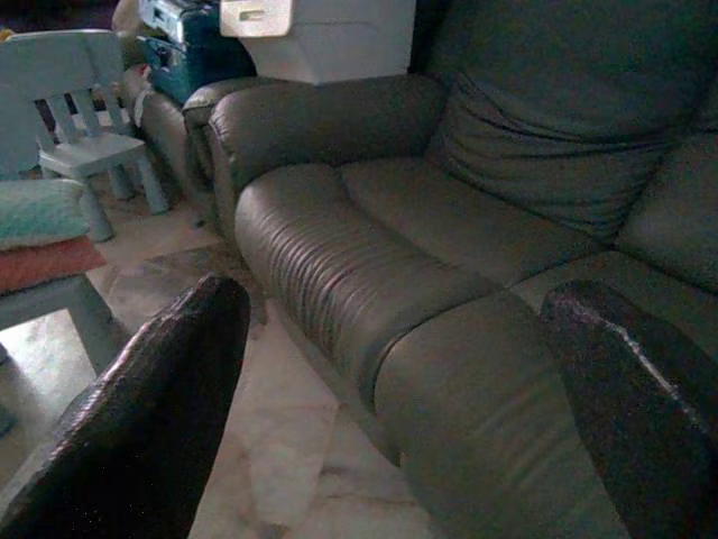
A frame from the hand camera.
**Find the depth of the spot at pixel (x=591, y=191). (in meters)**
That's 0.887 meters.

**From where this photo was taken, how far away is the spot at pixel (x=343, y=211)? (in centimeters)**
89.1 centimeters or so.

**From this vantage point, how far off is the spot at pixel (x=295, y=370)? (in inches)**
I'd estimate 45.4 inches.

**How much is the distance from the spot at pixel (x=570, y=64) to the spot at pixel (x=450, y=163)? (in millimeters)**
It's about 319 millimeters.

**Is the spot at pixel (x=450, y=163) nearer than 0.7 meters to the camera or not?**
No.

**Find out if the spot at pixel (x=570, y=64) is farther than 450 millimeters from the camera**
Yes.

